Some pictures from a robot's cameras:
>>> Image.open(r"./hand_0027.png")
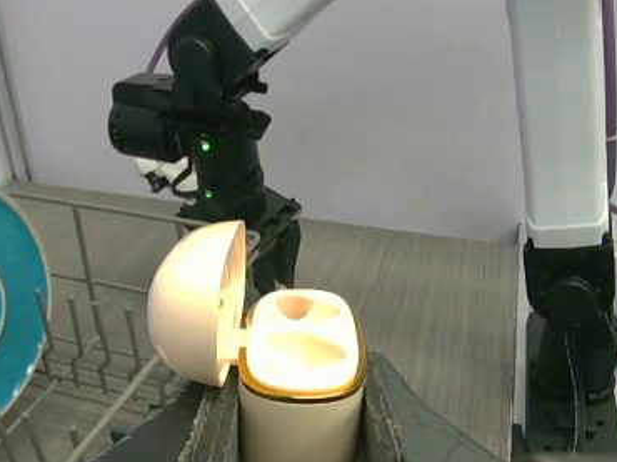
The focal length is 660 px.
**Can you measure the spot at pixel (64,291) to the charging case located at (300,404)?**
632 mm.

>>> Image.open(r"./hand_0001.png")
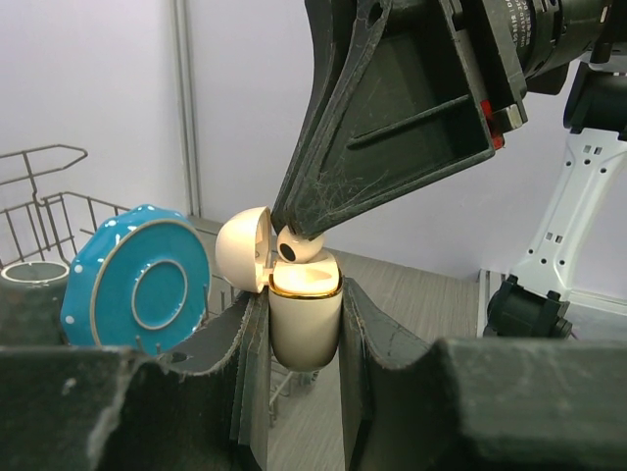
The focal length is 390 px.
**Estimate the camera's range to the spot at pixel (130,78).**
770 mm.

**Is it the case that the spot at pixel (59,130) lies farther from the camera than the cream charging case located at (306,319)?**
Yes.

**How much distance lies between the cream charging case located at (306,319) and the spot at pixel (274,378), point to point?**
436 mm.

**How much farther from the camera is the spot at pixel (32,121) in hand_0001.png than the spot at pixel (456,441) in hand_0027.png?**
529 mm.

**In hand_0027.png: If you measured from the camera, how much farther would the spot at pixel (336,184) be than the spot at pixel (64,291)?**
180 mm.

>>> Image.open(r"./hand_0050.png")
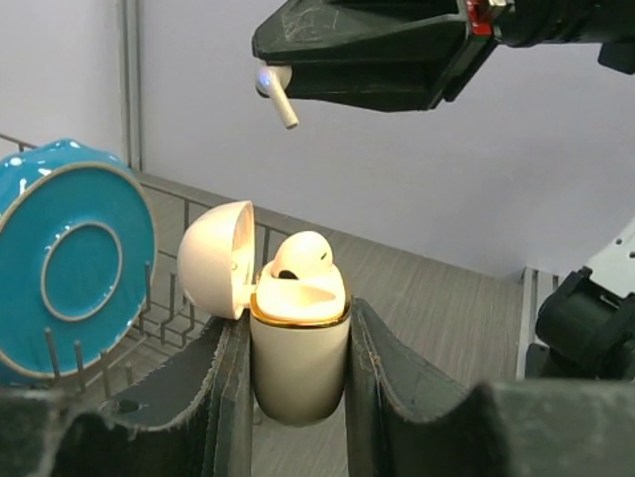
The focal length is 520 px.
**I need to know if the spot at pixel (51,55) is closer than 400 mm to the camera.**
No.

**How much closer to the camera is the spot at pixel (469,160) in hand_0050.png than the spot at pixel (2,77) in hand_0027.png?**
161 mm.

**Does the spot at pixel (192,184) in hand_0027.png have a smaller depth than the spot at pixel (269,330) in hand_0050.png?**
No.

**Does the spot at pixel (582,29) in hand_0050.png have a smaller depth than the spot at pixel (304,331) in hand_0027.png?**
No.

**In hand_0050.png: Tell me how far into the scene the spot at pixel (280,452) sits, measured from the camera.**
442 mm.

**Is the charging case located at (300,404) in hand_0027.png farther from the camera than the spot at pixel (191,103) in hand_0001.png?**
No.

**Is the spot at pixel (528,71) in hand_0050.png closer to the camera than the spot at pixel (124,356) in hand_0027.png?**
No.

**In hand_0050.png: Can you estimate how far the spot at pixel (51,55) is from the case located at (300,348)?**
814 mm.

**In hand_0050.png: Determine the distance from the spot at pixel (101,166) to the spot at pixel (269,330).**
334 mm.

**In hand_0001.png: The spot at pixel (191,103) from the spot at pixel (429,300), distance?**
699 mm.

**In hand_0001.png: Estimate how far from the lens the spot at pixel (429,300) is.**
693 mm.

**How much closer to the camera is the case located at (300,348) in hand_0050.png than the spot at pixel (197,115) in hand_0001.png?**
817 mm.

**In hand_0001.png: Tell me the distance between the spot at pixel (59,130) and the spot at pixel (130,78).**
189 mm.

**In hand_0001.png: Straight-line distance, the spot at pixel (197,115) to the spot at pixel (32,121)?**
371 mm.

